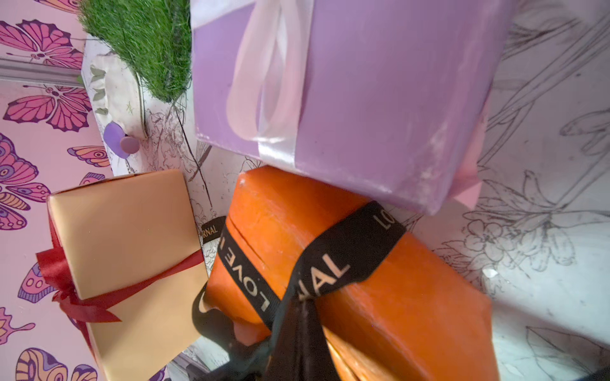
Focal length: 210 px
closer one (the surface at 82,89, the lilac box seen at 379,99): lilac box seen at 379,99
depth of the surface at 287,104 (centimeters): 8
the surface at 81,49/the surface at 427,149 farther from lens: surface at 81,49
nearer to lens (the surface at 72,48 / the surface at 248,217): surface at 248,217
